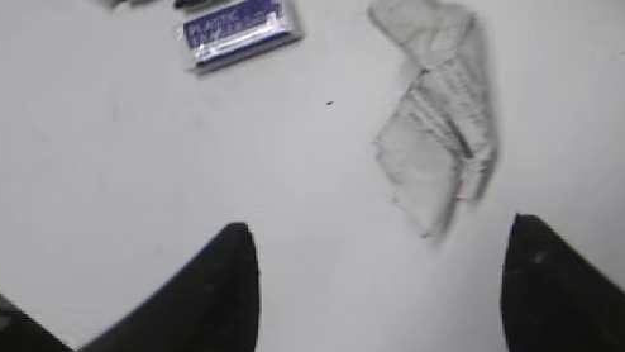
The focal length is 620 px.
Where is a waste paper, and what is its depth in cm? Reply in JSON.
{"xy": [437, 112], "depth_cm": 23.7}
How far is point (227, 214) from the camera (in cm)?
25.8
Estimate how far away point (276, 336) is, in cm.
25.1
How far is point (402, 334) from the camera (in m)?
0.243
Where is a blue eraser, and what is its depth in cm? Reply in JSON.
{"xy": [237, 29], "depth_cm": 25.1}
